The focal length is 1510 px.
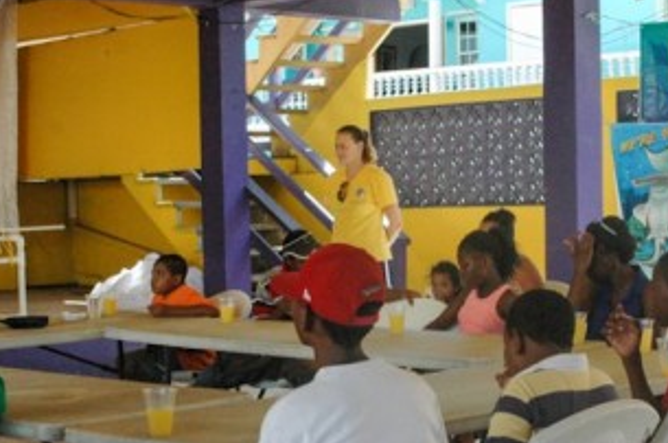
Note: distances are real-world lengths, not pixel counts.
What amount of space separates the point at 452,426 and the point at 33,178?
38.2ft

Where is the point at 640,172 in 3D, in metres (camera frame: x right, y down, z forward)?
(1.92, -0.31, 9.35)

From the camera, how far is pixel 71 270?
17.5 meters

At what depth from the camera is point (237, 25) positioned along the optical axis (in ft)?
38.2

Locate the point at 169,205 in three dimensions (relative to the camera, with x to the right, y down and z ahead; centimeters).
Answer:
(-158, -15, 1471)

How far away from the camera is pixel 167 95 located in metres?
13.0

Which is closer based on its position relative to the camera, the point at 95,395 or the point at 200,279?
the point at 95,395

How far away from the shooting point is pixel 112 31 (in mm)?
13671

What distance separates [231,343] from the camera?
599 cm

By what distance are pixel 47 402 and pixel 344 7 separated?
309 inches

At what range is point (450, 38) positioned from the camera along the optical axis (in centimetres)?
1933

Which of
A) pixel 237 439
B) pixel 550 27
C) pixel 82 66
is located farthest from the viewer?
pixel 82 66

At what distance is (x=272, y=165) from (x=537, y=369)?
35.2 feet

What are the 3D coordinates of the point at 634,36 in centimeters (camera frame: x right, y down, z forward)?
(338, -209, 1695)

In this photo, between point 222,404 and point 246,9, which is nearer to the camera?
point 222,404

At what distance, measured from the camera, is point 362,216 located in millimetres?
8989

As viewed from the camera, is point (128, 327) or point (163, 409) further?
point (128, 327)

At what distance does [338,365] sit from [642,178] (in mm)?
6472

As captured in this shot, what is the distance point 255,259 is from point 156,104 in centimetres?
172

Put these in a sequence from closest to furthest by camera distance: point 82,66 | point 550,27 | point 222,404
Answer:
point 222,404, point 550,27, point 82,66

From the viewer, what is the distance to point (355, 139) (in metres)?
8.95

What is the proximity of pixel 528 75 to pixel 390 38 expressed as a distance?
6.14 meters

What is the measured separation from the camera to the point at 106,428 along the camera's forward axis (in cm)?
404
